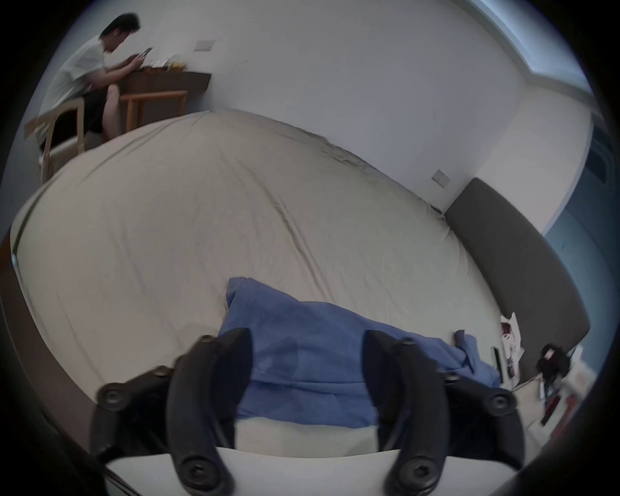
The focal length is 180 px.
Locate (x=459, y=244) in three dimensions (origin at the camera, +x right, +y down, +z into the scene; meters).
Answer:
(1.030, -0.030, 0.999)

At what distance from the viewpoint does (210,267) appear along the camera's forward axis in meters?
0.239

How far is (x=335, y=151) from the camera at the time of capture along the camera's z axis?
1053 millimetres

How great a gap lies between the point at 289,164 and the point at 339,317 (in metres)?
0.535

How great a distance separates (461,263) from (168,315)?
3.715ft

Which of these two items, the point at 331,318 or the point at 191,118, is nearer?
the point at 331,318

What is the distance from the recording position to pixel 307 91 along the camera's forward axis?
94.6 centimetres

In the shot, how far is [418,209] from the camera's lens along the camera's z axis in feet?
3.295

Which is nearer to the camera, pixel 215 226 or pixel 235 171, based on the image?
pixel 215 226

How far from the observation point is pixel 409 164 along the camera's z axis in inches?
47.42

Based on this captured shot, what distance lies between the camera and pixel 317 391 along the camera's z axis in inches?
7.16

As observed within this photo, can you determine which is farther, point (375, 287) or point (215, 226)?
point (375, 287)

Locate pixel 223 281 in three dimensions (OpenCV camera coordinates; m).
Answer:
(-0.121, 0.045, 0.235)

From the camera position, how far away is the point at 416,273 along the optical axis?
463 mm

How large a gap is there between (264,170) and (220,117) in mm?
651

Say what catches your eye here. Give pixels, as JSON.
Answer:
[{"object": "seated person", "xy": [84, 77]}]

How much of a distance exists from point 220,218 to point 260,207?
0.299 feet

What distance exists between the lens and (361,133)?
1111mm
